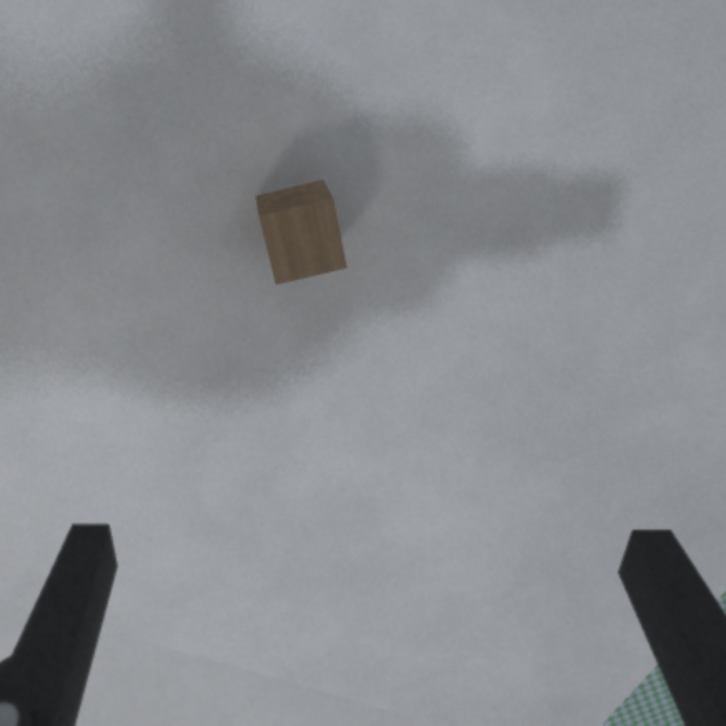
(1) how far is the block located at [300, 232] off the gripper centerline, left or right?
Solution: 1.1 centimetres to the left.
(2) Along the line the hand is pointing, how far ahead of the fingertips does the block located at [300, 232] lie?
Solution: 11.2 centimetres.
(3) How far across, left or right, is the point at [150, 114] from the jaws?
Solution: 5.5 centimetres to the left.
